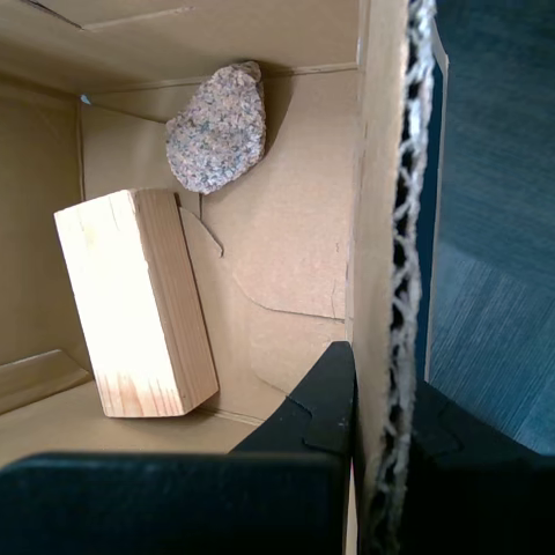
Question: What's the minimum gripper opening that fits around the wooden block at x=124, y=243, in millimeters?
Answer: Around 65 millimeters, I'd say.

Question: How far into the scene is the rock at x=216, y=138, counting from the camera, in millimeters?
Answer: Somewhere near 228 millimeters.

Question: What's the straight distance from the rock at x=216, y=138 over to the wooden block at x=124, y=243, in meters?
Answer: 0.072 meters

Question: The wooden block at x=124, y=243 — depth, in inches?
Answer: The depth is 9.1 inches.

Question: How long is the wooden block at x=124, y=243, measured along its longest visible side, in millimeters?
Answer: Best guess, 120 millimeters.

